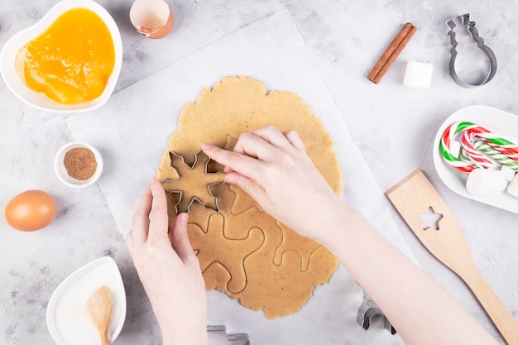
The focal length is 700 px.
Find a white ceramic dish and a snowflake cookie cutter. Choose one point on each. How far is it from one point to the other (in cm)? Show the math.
White ceramic dish: at (65, 174), depth ≈ 77.1 cm
Snowflake cookie cutter: at (194, 197), depth ≈ 77.7 cm
Offset in the image plane ≈ 14.4 cm
Depth offset = 77.7 − 77.1 = 0.6 cm
Straight-line distance = √(offset in the image plane² + depth offset²) = √(14.4² + 0.6²) = 14.4 cm
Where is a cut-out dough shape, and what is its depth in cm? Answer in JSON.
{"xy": [240, 208], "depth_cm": 79.1}
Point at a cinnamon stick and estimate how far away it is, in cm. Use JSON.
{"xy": [391, 53], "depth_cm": 81.0}
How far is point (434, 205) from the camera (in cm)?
80.9
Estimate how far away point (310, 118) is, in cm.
80.5
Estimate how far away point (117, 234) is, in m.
0.790
